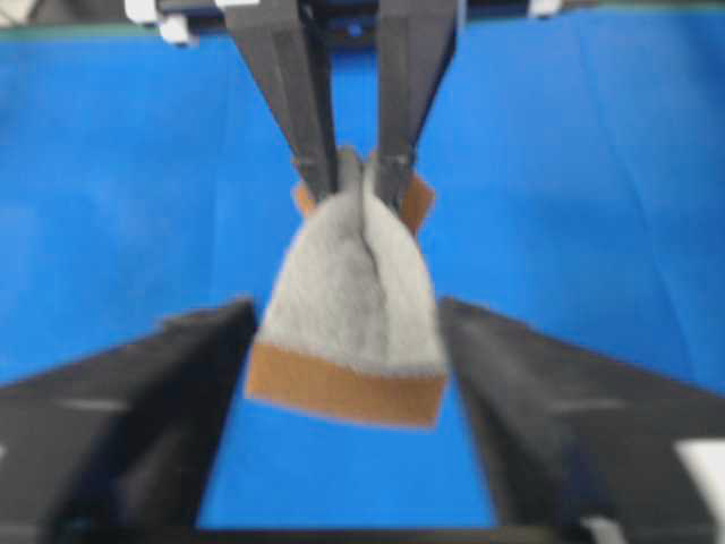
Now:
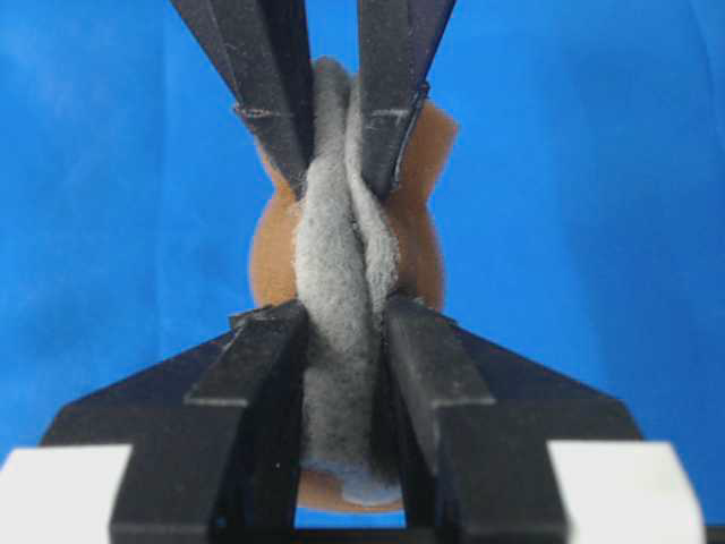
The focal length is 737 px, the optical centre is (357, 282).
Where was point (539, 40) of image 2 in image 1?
[516, 190]
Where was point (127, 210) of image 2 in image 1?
[181, 311]
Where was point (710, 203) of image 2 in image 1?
[661, 309]
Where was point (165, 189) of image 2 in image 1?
[214, 296]
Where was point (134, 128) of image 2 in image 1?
[190, 251]
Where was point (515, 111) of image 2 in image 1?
[498, 240]
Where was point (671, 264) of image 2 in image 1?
[631, 355]
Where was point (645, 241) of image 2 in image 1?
[608, 337]
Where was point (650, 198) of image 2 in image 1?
[611, 305]
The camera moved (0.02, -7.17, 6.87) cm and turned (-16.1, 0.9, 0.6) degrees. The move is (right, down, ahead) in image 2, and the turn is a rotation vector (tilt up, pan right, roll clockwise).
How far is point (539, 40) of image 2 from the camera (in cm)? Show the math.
Same point in image 1: (516, 190)
Lens distortion: small
With the camera's turn undone = (516, 190) rotated by (16.1, -0.9, -0.6) degrees = (514, -35)
Parallax in y = -35 - 40 = -75 px
Pixels from centre = -35 - 282 = -317 px
Depth = (focal length × move down - pixels from centre × move ahead) / parallax = (737 × (-7.17) - (-317) × 6.87) / (-75) = (-5284.29 - (-2177.79)) / (-75) = -3106.5 / (-75) = 41.4 cm
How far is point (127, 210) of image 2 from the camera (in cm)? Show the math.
Same point in image 1: (181, 311)
Lens distortion: small
With the camera's turn undone = (181, 311) rotated by (16.1, -0.9, -0.6) degrees = (163, 102)
Parallax in y = 102 - 210 = -108 px
Pixels from centre = 102 - 282 = -180 px
Depth = (focal length × move down - pixels from centre × move ahead) / parallax = (737 × (-7.17) - (-180) × 6.87) / (-108) = (-5284.29 - (-1236.6)) / (-108) = -4047.69 / (-108) = 37.5 cm
